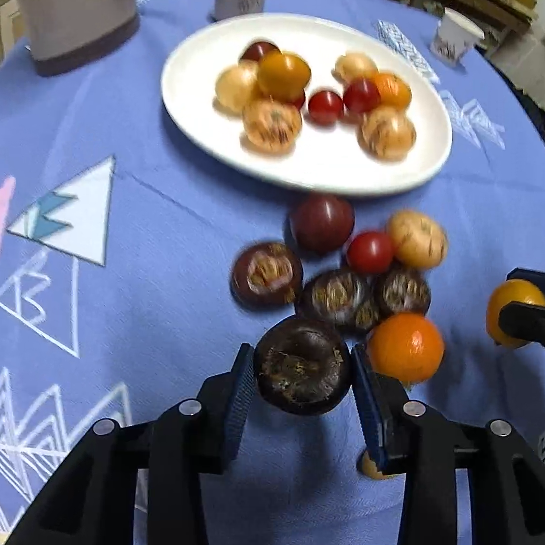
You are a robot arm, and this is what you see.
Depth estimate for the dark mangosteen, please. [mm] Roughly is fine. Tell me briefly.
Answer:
It's roughly 109 millimetres from the lens.
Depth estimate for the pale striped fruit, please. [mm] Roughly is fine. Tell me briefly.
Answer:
It's roughly 178 millimetres from the lens.
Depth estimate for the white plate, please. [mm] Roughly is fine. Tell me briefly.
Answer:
It's roughly 210 millimetres from the lens.
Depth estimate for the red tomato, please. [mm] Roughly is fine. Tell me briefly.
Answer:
It's roughly 177 millimetres from the lens.
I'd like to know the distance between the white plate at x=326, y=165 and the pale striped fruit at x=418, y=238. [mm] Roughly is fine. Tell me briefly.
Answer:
My estimate is 87 millimetres.
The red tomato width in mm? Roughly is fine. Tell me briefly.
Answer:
About 31 millimetres, judging by the image.
